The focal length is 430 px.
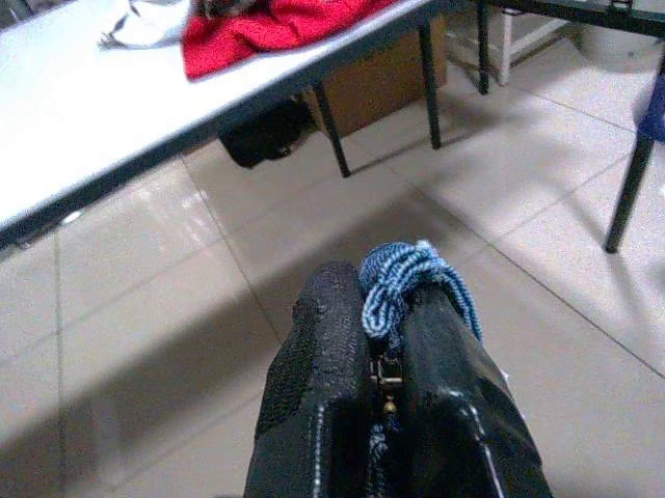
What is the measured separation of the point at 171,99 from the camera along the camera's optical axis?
1.024 feet

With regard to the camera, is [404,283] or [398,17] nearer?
[404,283]

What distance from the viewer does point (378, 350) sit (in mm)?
71

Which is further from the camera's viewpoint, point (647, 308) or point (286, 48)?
point (647, 308)

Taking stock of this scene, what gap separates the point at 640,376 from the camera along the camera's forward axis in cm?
75.3

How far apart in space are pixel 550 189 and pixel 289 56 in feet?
3.12

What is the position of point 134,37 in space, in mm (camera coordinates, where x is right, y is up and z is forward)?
(-205, 218, 423)

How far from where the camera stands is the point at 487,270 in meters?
0.96

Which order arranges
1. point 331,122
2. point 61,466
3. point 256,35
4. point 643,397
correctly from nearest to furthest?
1. point 256,35
2. point 643,397
3. point 61,466
4. point 331,122

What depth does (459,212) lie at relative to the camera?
109.1 cm

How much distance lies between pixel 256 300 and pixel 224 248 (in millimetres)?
241

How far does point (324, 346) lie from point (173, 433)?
0.97 meters

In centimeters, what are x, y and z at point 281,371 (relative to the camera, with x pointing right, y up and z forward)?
(-0.9, -1.9, 6.7)

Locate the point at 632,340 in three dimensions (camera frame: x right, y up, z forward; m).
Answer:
(0.563, -0.169, 0.792)

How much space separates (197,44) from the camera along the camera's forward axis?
1.162 ft

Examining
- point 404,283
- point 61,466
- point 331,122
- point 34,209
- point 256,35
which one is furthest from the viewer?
point 331,122

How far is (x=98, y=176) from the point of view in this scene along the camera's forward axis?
0.26 metres

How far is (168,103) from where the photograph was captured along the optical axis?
0.31 meters

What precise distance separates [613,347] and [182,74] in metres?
0.86

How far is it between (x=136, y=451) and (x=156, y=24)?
2.769 ft

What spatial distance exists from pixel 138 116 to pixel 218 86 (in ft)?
0.21

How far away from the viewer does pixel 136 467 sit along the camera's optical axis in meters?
0.86
